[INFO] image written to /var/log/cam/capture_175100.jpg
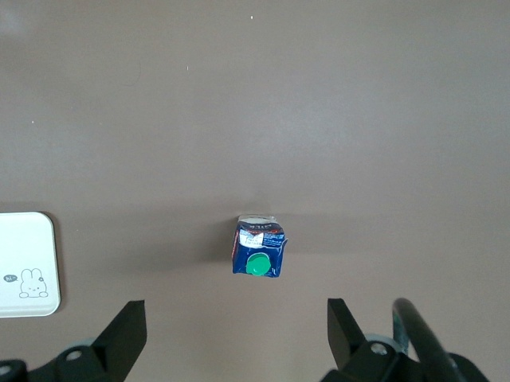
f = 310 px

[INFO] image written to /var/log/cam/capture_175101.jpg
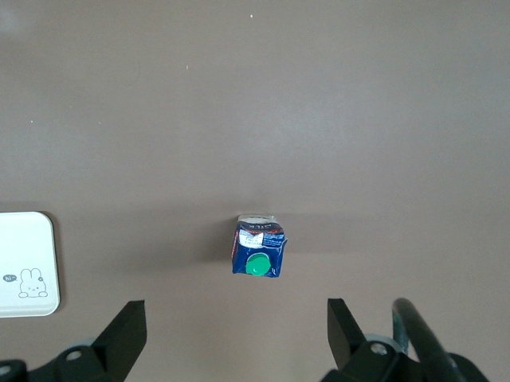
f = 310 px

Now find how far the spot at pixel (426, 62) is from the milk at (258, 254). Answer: 50.0cm
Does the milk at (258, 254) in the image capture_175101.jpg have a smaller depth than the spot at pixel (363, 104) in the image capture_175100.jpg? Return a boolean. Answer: true
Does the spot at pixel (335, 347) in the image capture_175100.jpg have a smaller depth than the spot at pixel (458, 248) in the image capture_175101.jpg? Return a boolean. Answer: true
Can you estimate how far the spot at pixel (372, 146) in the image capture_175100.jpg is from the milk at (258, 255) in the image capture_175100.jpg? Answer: 34.4cm
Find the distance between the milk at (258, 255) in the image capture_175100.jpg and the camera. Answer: 42.7cm
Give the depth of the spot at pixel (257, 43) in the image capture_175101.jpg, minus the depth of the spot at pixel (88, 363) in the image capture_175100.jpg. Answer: 49.0cm
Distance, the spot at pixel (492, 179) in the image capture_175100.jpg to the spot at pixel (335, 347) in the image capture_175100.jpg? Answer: 66.9cm
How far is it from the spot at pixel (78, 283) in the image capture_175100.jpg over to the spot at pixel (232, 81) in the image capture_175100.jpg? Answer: 52.8cm
